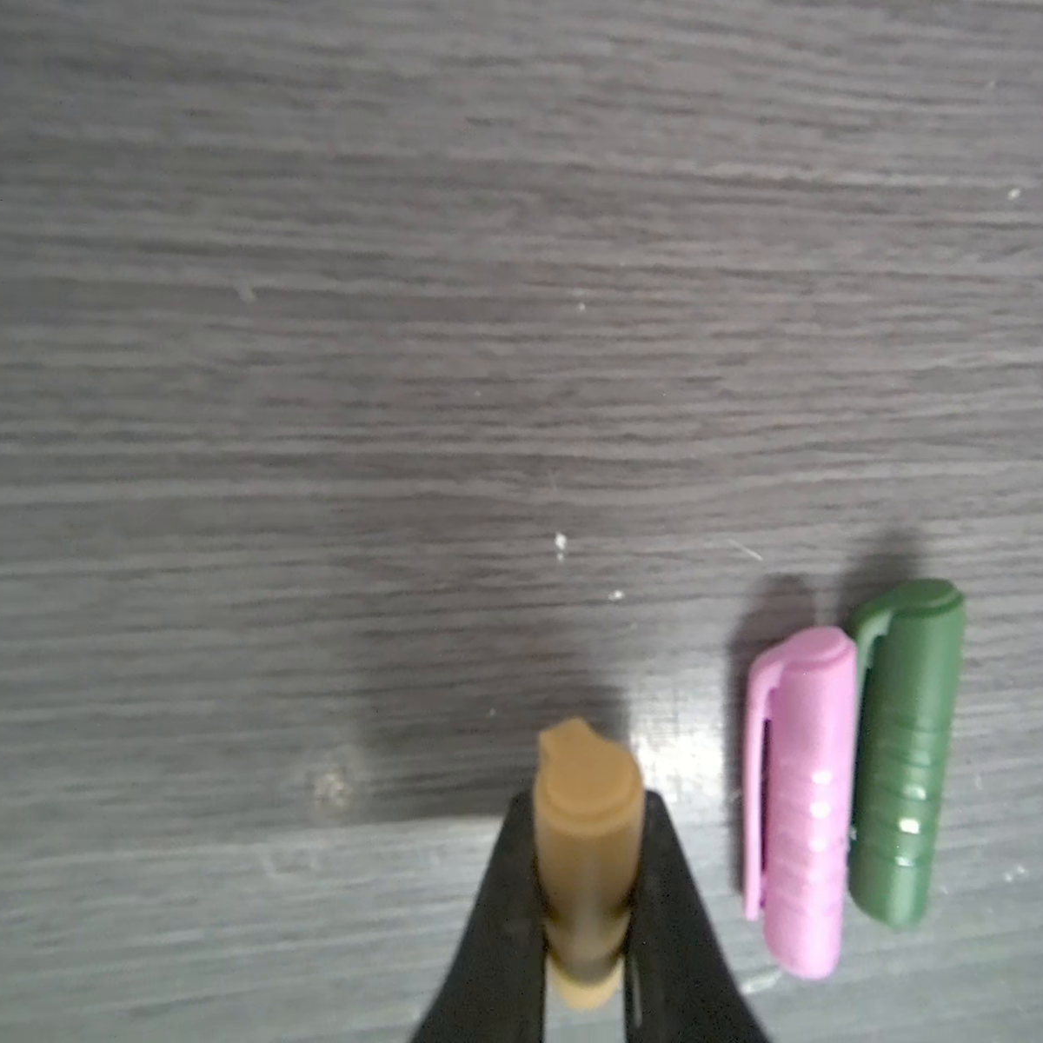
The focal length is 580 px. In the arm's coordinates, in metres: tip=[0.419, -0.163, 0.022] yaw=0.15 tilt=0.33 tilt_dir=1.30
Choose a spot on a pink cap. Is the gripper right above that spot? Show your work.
Pink cap: pixel (805, 806)
Spot straight below the gripper: (576, 834)
Offset right in the image ≈ 0.038 m
Offset up in the image ≈ 0.002 m
Image right, in the arm's axes = (cos(yaw), sin(yaw)) = (cos(0.15), sin(0.15)) = (0.989, 0.149)
Image up, in the arm's axes = (-sin(yaw), cos(yaw)) = (-0.149, 0.989)
Move = offset right × image right + offset up × image up = 0.038 × (0.989, 0.149) + 0.002 × (-0.149, 0.989) = (0.037, 0.008) m
Target = tip + move = (0.419, -0.163) + (0.037, 0.008) = (0.456, -0.155) m
Distance to move = √(0.037² + 0.008²) = 0.038 m
Lined up (within 0.02 m)? 0.038 ≥ 0.02, so no
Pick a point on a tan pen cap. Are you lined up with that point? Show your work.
Tan pen cap: pixel (583, 814)
Spot straight below the gripper: (576, 834)
Offset right in the image ≈ -0.003 m
Offset up in the image ≈ 0.023 m
Image right, in the arm's axes = (cos(yaw), sin(yaw)) = (cos(0.15), sin(0.15)) = (0.989, 0.149)
Image up, in the arm's axes = (-sin(yaw), cos(yaw)) = (-0.149, 0.989)
Move = offset right × image right + offset up × image up = -0.003 × (0.989, 0.149) + 0.023 × (-0.149, 0.989) = (-0.006, 0.022) m
Target = tip + move = (0.419, -0.163) + (-0.006, 0.022) = (0.413, -0.141) m
Distance to move = √((-0.006)² + 0.022²) = 0.023 m
Lined up (within 0.02 m)? 0.023 ≥ 0.02, so no
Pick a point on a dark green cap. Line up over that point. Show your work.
Dark green cap: pixel (905, 758)
Spot straight below the gripper: (576, 834)
Offset right in the image ≈ 0.055 m
Offset up in the image ≈ 0.009 m
Image right, in the arm's axes = (cos(yaw), sin(yaw)) = (cos(0.15), sin(0.15)) = (0.989, 0.149)
Image up, in the arm's axes = (-sin(yaw), cos(yaw)) = (-0.149, 0.989)
Move = offset right × image right + offset up × image up = 0.055 × (0.989, 0.149) + 0.009 × (-0.149, 0.989) = (0.053, 0.017) m
Target = tip + move = (0.419, -0.163) + (0.053, 0.017) = (0.472, -0.146) m
Distance to move = √(0.053² + 0.017²) = 0.056 m
Lined up already (within 0.02 m)? 0.056 ≥ 0.02, so no
